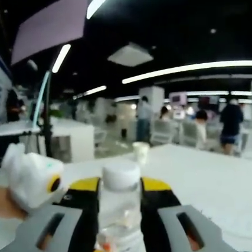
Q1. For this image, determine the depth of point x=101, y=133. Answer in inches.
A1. About 95.8 in

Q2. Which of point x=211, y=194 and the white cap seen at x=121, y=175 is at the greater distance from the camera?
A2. Point x=211, y=194

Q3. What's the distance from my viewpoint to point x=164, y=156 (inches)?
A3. About 25.3 in

